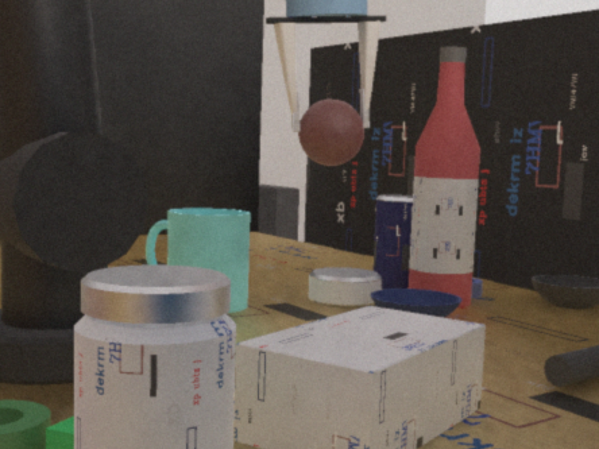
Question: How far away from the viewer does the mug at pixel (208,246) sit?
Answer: 83.2 cm.

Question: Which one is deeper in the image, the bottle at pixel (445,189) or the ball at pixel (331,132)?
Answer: The bottle.

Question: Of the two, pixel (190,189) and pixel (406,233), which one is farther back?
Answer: Pixel (190,189).

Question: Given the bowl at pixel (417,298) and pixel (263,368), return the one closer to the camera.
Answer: Pixel (263,368).

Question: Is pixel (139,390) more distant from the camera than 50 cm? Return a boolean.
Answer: False

